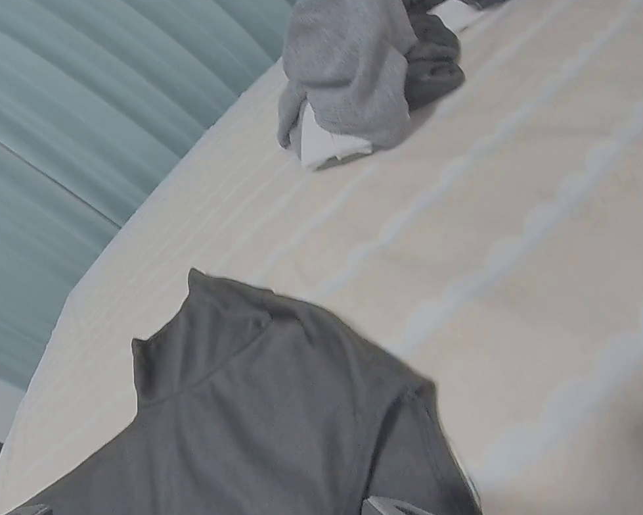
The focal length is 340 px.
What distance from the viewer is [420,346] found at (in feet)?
0.585

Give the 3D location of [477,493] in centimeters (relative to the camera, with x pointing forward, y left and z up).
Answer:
(11.7, -7.0, -8.7)

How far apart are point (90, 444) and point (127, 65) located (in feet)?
4.648

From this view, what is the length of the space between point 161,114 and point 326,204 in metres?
1.291

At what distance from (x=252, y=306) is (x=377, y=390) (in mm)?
138

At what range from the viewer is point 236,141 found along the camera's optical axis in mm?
717

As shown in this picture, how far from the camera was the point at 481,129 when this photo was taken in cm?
25.9

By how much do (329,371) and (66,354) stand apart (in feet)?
2.580

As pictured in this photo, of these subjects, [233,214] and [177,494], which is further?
[233,214]

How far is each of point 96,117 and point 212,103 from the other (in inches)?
19.34

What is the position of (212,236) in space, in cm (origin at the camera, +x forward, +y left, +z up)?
(45.2, 14.4, 3.2)

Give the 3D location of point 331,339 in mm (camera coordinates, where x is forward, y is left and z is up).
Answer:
(194, -7, -45)

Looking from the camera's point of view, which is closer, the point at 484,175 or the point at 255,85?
the point at 484,175

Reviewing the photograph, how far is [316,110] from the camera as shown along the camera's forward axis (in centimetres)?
32.0

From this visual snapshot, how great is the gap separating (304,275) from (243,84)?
1340 millimetres

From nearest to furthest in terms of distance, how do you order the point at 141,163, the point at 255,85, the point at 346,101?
the point at 346,101 → the point at 255,85 → the point at 141,163

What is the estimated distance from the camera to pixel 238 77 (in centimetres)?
134.4

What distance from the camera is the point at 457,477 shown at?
0.122 meters

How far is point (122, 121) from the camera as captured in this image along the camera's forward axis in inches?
49.29

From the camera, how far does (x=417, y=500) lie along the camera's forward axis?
0.403 ft

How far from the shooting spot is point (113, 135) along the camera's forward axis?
4.144 feet

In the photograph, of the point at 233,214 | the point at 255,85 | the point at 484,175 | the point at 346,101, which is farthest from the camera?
the point at 255,85
